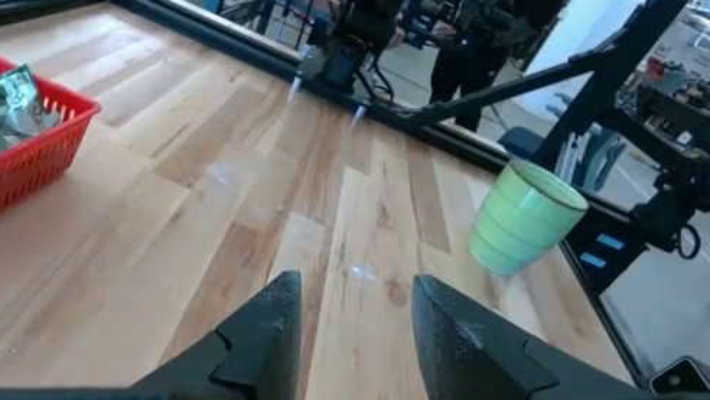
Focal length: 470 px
Operator: How far does the green cup seen at [534, 207] sit from the gripper fingertips, in inches? Number only.
Robot: 15.5
